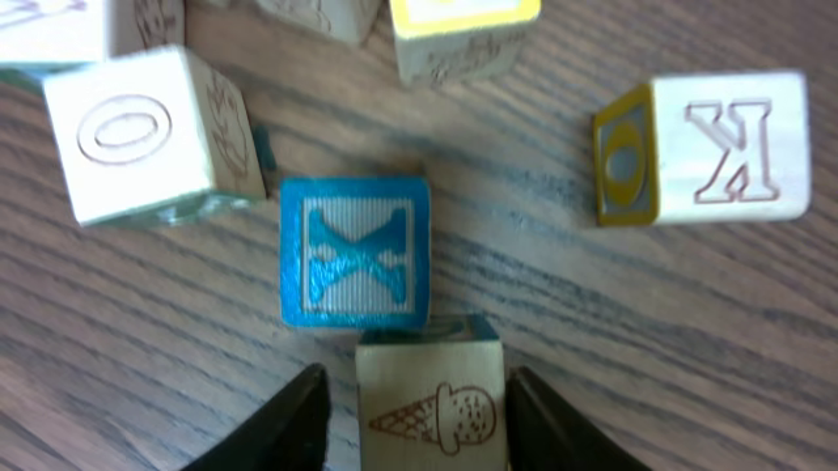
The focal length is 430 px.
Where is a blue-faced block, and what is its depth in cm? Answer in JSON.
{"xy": [354, 220], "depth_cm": 8.3}
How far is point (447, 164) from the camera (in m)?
0.114
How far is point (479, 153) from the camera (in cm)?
11.4
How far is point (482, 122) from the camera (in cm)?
11.4
